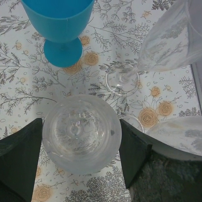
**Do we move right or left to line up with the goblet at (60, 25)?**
left

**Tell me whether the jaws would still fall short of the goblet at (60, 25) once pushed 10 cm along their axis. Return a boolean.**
False

